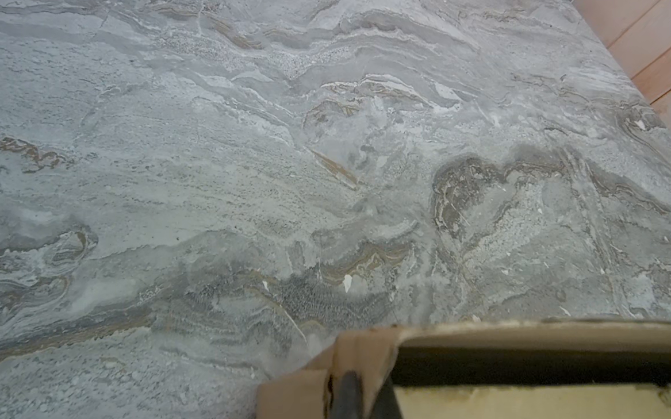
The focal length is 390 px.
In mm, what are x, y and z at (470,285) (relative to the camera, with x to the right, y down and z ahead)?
(119, 62, 340)

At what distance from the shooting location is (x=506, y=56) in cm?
51.1

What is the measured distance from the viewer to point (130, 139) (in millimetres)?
299

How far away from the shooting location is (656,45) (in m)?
0.612

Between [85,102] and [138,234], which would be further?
[85,102]

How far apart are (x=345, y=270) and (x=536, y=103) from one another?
359mm

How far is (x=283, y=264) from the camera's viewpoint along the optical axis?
297 mm

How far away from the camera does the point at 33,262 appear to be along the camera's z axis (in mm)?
251

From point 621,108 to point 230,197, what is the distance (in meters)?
0.592

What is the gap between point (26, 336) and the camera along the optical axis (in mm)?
236

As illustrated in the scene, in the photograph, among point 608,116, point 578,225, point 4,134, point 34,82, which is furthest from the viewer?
point 608,116

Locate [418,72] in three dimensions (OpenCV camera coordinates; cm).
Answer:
(9.8, -15.1, 43.6)

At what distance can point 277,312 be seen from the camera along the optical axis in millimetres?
282

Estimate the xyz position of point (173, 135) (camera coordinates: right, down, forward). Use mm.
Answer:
(-126, -55, 310)

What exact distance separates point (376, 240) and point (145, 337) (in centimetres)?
17.4

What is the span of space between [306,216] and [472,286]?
0.156m

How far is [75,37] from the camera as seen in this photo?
0.318m

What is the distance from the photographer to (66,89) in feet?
0.980

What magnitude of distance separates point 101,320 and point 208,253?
0.227ft

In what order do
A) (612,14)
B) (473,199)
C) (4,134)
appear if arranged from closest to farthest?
(4,134) < (473,199) < (612,14)

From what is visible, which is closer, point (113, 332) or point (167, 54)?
point (113, 332)

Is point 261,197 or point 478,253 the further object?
point 478,253

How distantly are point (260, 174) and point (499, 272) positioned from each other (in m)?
0.231
